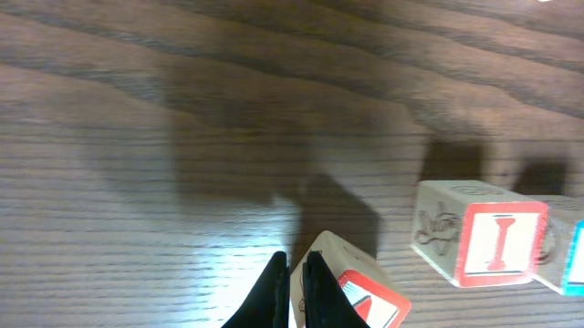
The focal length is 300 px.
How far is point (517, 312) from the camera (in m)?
0.146
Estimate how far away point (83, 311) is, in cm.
11.3
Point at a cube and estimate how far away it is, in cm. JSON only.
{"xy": [479, 223], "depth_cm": 9.7}
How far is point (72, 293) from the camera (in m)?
0.111
